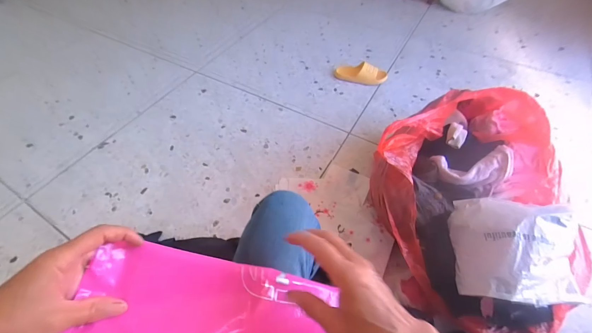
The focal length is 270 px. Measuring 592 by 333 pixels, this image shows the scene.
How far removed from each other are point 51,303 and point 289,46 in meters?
1.58

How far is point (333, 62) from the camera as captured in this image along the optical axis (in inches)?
58.61

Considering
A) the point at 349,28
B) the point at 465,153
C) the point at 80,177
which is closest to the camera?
the point at 465,153

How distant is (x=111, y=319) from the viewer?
0.27 m

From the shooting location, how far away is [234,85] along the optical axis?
1347 millimetres

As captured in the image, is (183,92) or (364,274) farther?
(183,92)

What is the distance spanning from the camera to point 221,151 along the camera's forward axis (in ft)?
3.60

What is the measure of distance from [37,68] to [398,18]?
84.24 inches

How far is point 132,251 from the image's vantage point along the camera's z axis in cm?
29.9

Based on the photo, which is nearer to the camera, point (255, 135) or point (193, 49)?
point (255, 135)

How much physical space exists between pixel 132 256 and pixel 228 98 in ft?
3.55

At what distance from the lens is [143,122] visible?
119.3 centimetres

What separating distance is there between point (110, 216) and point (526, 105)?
1380 mm

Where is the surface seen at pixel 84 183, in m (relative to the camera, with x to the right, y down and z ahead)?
(-0.795, 0.065, 1.006)

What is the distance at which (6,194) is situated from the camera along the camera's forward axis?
96.9 cm

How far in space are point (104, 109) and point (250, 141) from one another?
74.5 cm

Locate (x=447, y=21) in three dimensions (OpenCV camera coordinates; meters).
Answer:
(1.006, -0.963, 1.771)

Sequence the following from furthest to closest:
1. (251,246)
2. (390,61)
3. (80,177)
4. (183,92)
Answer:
(390,61)
(183,92)
(80,177)
(251,246)

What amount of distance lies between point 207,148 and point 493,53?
165.5cm

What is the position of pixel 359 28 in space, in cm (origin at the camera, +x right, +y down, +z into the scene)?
(40.4, -88.0, 170.1)

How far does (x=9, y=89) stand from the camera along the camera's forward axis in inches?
52.04

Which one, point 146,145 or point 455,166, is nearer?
point 455,166

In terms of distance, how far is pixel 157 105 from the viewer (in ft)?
4.14
